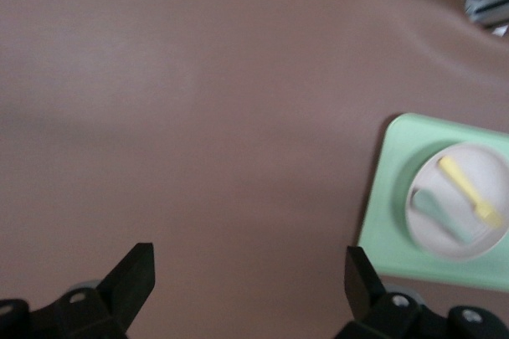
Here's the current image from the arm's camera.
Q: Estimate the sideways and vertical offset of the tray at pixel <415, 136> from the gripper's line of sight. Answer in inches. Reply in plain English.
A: Jog 9.6 inches to the right and 1.6 inches up.
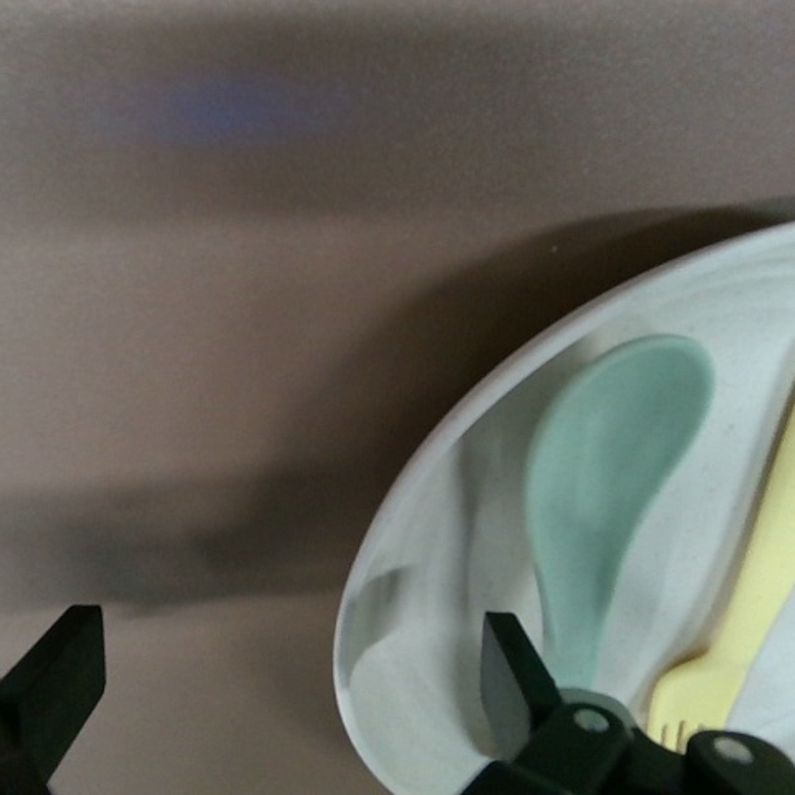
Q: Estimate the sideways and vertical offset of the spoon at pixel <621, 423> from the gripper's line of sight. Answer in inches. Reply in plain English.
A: Jog 2.9 inches to the right and 2.4 inches up.
